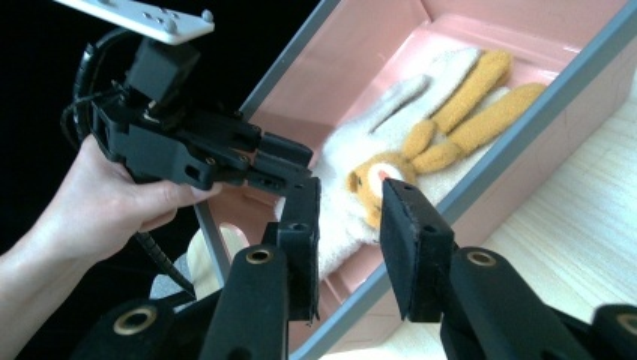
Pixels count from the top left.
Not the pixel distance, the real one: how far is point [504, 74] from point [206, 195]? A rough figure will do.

About 21cm apart.

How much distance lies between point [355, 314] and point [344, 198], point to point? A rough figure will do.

approx 9cm

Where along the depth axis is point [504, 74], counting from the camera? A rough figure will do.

The camera is 21cm from point [504, 74].

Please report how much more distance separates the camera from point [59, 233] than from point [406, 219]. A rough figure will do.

I'd say 13cm.

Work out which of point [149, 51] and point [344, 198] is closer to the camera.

Point [149, 51] is in front.

